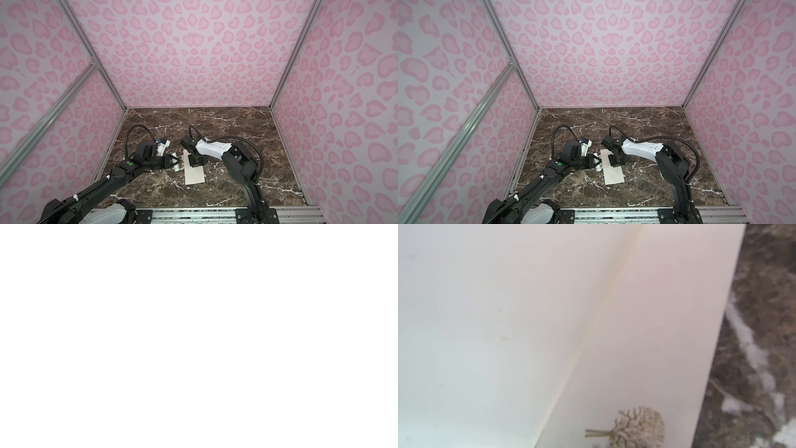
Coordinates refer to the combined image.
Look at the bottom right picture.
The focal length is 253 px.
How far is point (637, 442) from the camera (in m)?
0.093
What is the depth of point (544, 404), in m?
0.087
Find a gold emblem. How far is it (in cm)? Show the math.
Location: (635, 429)
Endpoints: (596, 437), (664, 425)
Apparent size = √((664 − 596)² + (437 − 425)²) = 69 px
Real size ≈ 2.5 cm
Distance = focal length × real size / apparent size = 253 × 2.5 / 69 = 9.2 cm
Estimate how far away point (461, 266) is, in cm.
7.4
